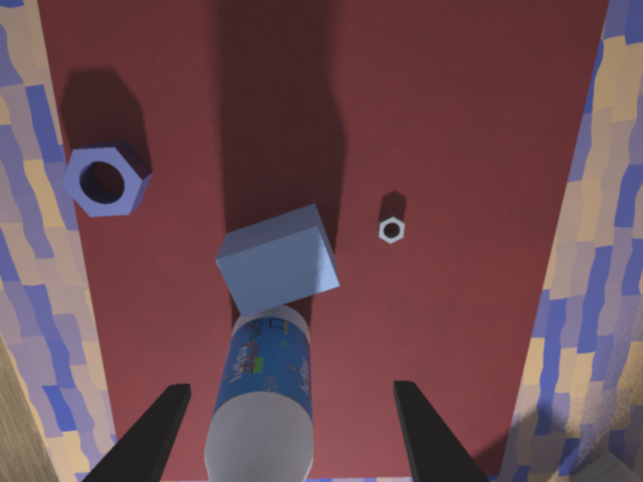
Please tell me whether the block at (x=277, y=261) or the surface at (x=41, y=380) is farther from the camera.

Between the block at (x=277, y=261) and the surface at (x=41, y=380), the one lying at greater depth is the surface at (x=41, y=380).

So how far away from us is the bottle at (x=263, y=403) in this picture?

The camera is separated from the bottle at (x=263, y=403) by 0.185 metres.

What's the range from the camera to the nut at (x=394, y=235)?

The scene depth at the nut at (x=394, y=235) is 0.243 metres.

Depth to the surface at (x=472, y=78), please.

Seen from the camera, the surface at (x=472, y=78) lies at a depth of 0.219 metres.

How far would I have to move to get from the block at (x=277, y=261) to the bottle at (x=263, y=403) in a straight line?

The vector from the block at (x=277, y=261) to the bottle at (x=263, y=403) has a length of 0.062 metres.

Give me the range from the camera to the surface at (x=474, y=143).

The image puts the surface at (x=474, y=143) at a depth of 0.231 metres.

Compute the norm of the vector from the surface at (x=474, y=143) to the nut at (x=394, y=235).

The straight-line distance between the surface at (x=474, y=143) and the nut at (x=394, y=235) is 0.061 metres.

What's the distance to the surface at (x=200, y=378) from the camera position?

The surface at (x=200, y=378) lies at roughly 0.277 metres from the camera.

